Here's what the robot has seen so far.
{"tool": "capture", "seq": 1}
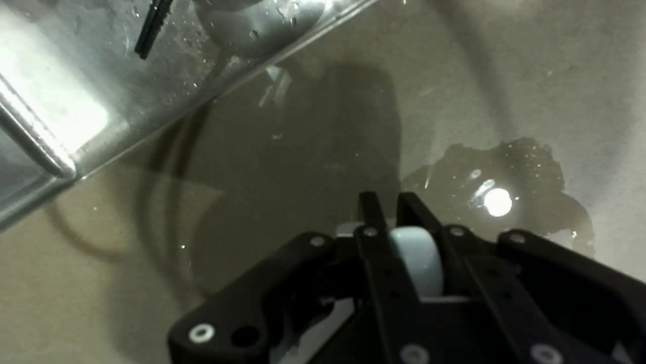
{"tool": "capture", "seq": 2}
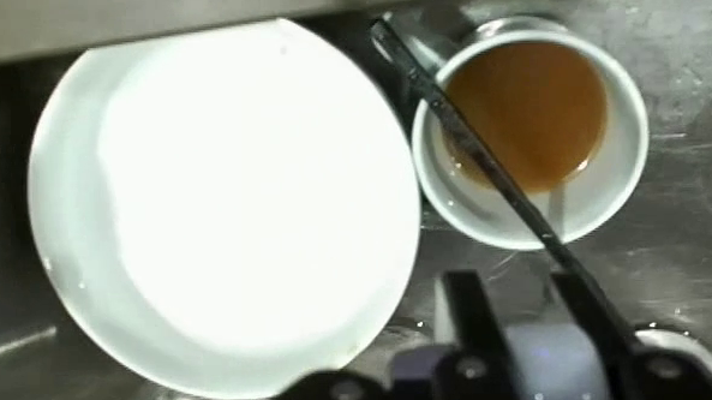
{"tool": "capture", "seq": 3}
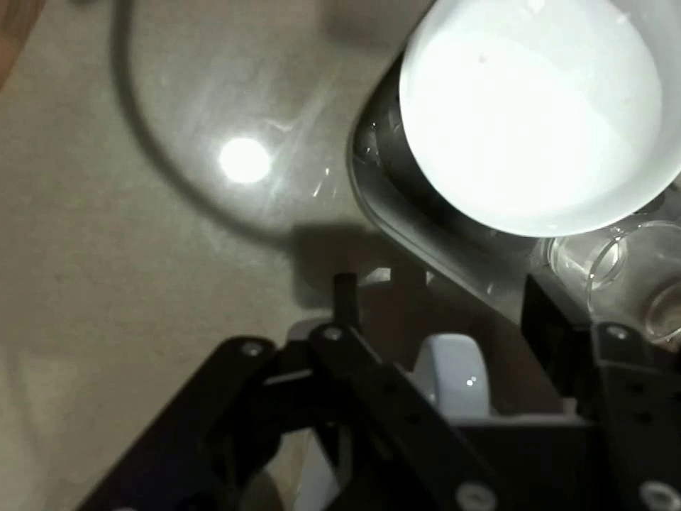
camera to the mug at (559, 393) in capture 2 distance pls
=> Roughly 13 cm.
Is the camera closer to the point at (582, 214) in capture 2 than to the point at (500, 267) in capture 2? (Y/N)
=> Y
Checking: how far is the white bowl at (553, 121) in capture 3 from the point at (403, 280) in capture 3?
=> It's about 19 cm.
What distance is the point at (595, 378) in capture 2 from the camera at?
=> The point at (595, 378) in capture 2 sits about 13 cm away.
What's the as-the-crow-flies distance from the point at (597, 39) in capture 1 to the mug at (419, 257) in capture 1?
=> About 12 cm, straight-line.
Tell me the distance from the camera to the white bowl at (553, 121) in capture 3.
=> I'd say 31 cm.
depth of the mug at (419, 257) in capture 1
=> Looks like 12 cm.
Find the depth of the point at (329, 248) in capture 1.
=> I'd estimate 12 cm.
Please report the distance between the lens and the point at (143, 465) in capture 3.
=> About 8 cm from the camera.
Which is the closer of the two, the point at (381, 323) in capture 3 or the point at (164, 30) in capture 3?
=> The point at (164, 30) in capture 3 is nearer.
